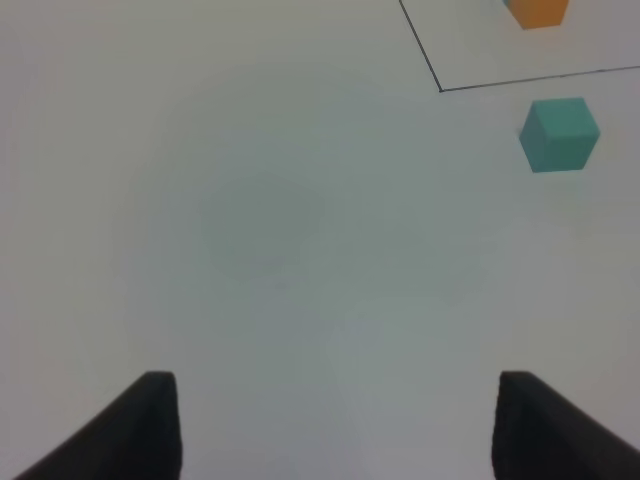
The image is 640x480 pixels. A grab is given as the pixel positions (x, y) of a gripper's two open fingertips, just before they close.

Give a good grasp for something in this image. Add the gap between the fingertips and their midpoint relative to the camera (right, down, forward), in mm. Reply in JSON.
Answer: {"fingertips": [[512, 130], [598, 153]], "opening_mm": 67, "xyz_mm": [183, -82, 488]}

